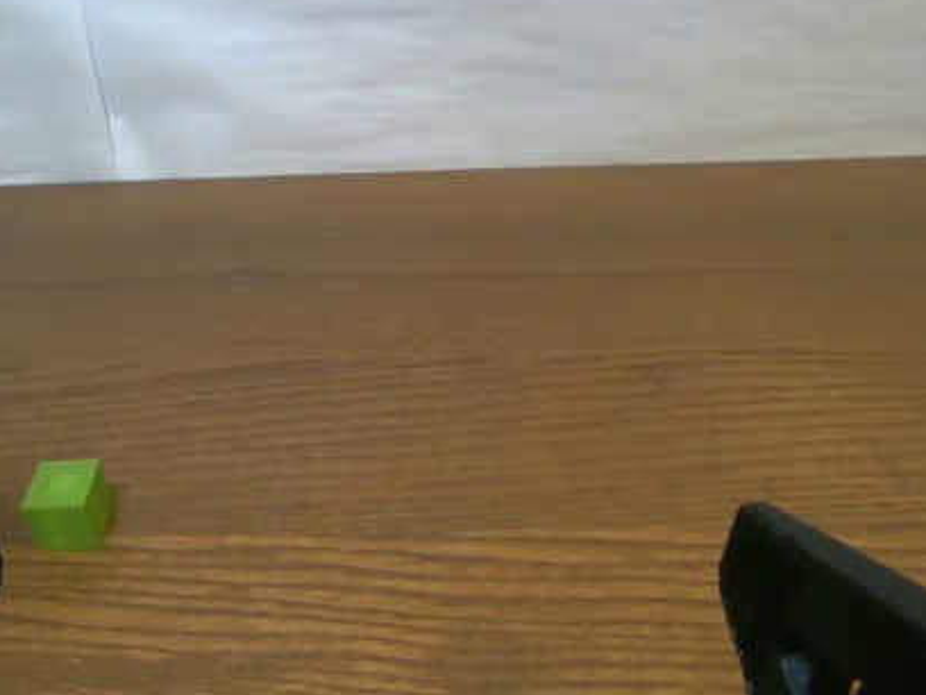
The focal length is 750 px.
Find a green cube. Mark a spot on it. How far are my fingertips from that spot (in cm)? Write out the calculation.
Where the fingertips would meet: pixel (357, 541), depth ≈ 9.9 cm
Green cube: pixel (66, 503), depth ≈ 30.7 cm
Ahead = object depth - fingertip depth = 30.7 - 9.9 = 20.8 cm
Right of the fingertips ≈ -12.0 cm
Down from the fingertips ≈ 4.8 cm
Distance = √(ahead² + right² + down²) = √(20.8² + (-12.0)² + 4.8²) = 24.5 cm
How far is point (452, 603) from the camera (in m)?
0.285
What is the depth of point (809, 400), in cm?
37.2
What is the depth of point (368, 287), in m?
0.483
